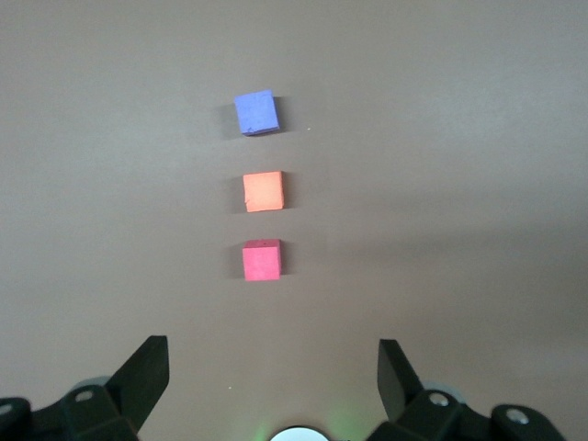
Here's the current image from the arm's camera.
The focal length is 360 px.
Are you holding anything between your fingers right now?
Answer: No, there's nothing between my fingers.
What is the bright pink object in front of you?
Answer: It's a small pink cube.
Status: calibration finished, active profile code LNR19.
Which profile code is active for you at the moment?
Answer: The active profile code is LNR19.
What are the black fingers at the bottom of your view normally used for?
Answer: Gripping and picking up objects.
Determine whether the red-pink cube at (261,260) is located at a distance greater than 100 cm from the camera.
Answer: No
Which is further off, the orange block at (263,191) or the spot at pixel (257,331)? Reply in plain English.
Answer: Between the orange block at (263,191) and the spot at pixel (257,331), the greater distance from the camera belongs to the spot at pixel (257,331).
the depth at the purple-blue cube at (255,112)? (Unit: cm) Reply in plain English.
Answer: Measured from the camera, the purple-blue cube at (255,112) is 57.1 cm away.
